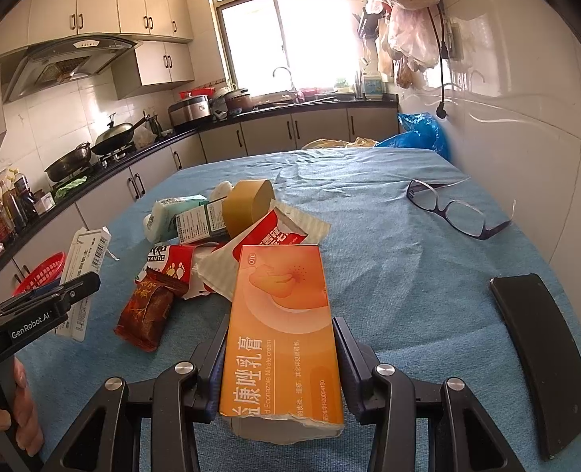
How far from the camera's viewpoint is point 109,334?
0.560ft

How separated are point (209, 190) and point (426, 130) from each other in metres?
0.769

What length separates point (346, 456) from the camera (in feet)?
0.274

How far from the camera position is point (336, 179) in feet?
1.316

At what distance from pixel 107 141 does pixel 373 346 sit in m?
1.651

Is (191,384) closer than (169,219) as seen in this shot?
Yes

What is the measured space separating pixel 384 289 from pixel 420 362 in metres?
0.070

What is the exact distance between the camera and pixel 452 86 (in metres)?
0.523

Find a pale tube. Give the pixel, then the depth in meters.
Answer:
[163, 220], 0.237 meters

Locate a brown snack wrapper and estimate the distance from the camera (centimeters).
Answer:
[147,316], 16.0 centimeters

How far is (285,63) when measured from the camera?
179.8 centimetres

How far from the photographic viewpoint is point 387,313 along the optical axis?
16.3 cm

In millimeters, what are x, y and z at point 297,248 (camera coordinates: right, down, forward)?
(4, 7, 141)

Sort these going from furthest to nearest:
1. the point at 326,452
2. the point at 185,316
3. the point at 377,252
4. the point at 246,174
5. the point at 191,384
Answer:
the point at 246,174
the point at 377,252
the point at 185,316
the point at 326,452
the point at 191,384

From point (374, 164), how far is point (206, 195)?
32.4 centimetres

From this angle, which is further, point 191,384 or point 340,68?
point 340,68

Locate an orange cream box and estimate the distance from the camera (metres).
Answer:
[283,334], 0.096 metres

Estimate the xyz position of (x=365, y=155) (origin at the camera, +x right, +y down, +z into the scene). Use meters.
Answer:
(0.167, -0.183, 0.511)

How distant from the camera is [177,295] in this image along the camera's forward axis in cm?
19.2

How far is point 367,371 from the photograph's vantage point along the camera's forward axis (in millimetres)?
73

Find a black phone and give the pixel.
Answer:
(542,357)
